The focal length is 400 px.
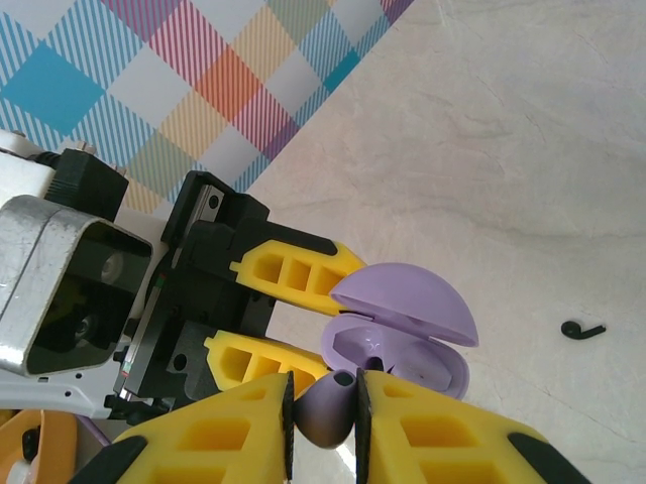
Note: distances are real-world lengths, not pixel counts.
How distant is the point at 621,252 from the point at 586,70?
0.234 meters

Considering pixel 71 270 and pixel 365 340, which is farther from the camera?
pixel 365 340

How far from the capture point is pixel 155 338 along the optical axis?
5.78 inches

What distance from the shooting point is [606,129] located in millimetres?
414

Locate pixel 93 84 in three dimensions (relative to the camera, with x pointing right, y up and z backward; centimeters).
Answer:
(-31.1, 22.0, -54.3)

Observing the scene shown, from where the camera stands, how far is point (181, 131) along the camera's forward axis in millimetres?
644

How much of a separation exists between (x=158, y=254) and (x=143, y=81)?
0.523 metres

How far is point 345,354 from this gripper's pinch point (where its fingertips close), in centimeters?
4.0

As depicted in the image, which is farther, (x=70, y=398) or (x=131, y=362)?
(x=70, y=398)

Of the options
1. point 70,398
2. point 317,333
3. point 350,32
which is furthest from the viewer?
point 350,32

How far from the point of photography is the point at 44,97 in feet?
1.709

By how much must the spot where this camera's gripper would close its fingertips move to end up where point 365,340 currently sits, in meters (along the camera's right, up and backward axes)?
(0.014, 0.003, -0.039)

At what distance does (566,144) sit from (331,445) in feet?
1.521

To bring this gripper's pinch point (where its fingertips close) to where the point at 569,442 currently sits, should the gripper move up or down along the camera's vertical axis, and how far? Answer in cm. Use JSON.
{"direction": "down", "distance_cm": 12.7}

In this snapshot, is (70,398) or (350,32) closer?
(70,398)

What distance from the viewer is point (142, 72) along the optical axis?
1.869ft

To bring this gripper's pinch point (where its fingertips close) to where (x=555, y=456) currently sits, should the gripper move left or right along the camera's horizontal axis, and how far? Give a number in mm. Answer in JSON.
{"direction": "right", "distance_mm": 32}

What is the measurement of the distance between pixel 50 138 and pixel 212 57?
0.854 ft

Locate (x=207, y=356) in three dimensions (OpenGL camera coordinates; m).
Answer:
(-0.040, -0.040, -0.141)

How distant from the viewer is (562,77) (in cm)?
46.8

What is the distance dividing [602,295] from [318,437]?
1.219 feet

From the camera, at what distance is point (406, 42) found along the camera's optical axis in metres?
0.646

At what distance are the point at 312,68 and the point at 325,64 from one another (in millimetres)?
29

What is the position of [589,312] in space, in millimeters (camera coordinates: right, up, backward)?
(244, -62, -352)

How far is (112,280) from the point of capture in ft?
0.370

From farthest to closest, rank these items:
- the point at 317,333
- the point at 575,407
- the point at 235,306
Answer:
the point at 317,333
the point at 575,407
the point at 235,306

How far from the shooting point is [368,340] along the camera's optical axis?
132mm
